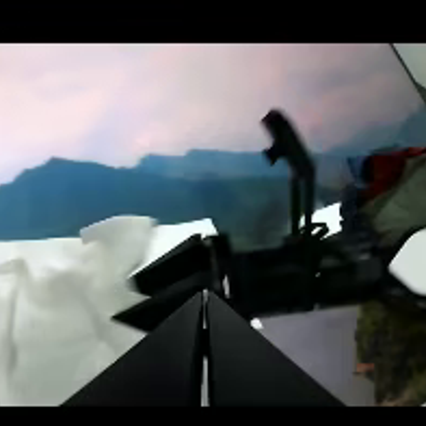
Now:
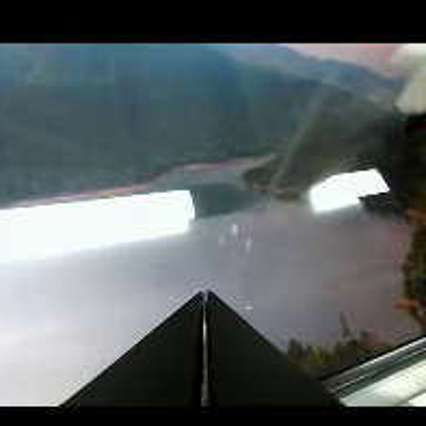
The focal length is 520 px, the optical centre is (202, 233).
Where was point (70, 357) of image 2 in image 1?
out of view
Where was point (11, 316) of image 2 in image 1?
out of view
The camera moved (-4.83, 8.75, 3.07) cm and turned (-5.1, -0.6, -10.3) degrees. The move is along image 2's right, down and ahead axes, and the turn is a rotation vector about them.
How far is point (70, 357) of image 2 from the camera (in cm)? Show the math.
Match in image 1: out of view, so can't triangulate
Estimated depth ≈ 54.0 cm
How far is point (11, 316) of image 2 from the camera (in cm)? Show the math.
Match in image 1: out of view, so can't triangulate
Estimated depth ≈ 52.1 cm
